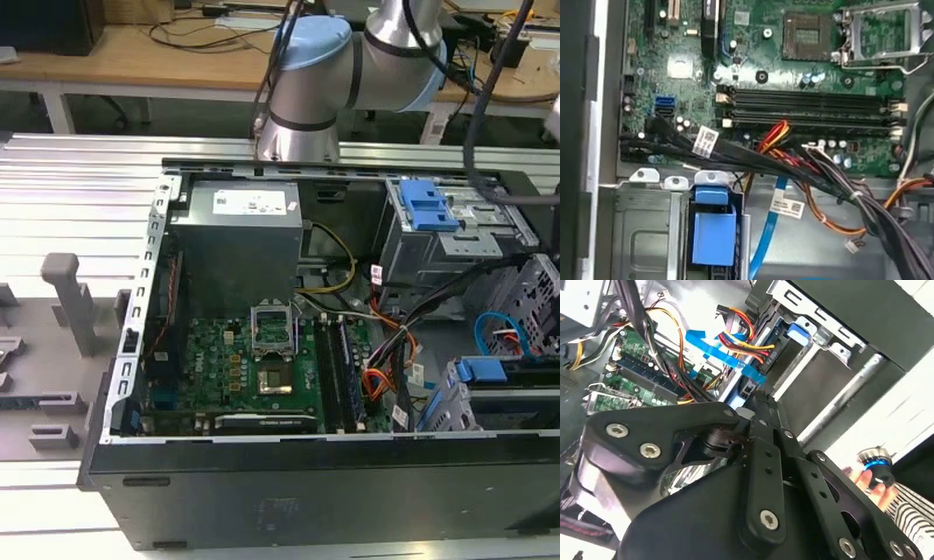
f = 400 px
### Estimate depth: pixel x=787, y=8. Answer in metres.
about 0.367 m

### Am I right that pixel x=684, y=112 is closer to the camera than pixel x=883, y=211, or not?
no

### Farther one, pixel x=818, y=94 or pixel x=780, y=204?
pixel x=818, y=94

